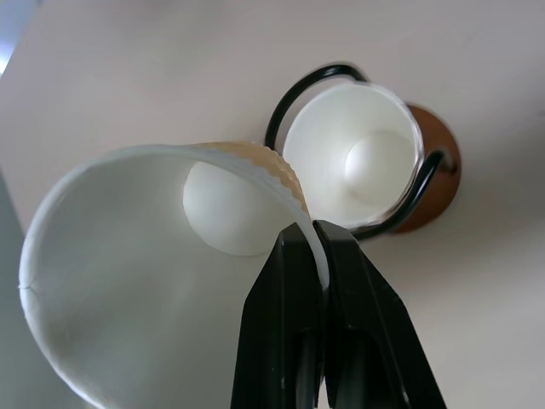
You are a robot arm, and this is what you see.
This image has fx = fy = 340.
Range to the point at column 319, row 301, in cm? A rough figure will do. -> 6 cm.
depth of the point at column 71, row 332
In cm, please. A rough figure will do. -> 8 cm.
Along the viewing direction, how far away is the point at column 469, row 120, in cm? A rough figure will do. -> 24 cm.
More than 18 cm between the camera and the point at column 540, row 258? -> Yes.
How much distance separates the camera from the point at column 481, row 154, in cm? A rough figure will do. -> 24 cm.
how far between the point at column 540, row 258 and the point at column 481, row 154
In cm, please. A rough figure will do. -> 8 cm.
